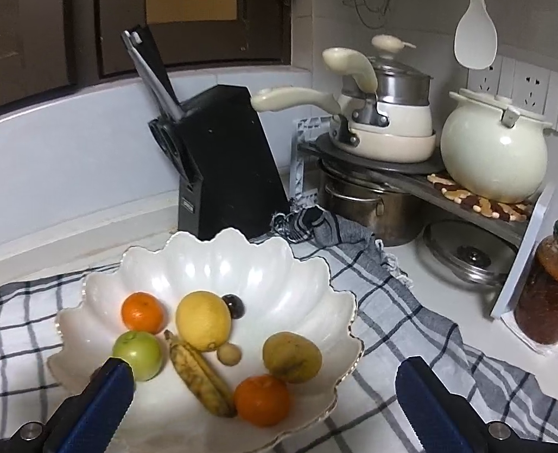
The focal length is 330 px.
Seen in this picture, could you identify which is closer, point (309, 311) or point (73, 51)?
point (309, 311)

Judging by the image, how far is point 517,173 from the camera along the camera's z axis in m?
0.338

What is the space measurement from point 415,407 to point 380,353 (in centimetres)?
25.9

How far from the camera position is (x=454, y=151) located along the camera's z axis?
15.70 inches

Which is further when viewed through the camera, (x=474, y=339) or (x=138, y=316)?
(x=474, y=339)

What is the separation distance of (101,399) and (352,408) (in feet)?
0.847

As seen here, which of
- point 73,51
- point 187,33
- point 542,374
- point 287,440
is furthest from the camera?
point 187,33

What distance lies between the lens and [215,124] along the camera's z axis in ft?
1.329

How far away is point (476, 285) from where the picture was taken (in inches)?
17.23

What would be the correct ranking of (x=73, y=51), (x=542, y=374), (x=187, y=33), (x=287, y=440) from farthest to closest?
1. (x=187, y=33)
2. (x=73, y=51)
3. (x=542, y=374)
4. (x=287, y=440)

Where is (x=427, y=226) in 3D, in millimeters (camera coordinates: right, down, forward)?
(228, -4, 479)

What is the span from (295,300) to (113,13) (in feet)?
1.683

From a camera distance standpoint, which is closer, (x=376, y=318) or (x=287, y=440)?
(x=287, y=440)

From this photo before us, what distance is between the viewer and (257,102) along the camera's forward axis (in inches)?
14.85

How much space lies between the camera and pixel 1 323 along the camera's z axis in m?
0.329

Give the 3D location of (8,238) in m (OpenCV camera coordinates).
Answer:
(-0.425, 0.005, 0.402)

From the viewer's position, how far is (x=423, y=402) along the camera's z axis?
0.268ft

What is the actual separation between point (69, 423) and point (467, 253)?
51.8cm

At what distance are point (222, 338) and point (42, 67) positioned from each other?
17.61 inches

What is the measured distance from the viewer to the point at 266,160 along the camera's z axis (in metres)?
0.471

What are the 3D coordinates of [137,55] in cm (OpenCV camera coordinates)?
(-15.3, -19.6, 31.6)

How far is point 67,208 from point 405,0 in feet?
2.100

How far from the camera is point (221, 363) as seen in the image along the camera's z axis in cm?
30.8
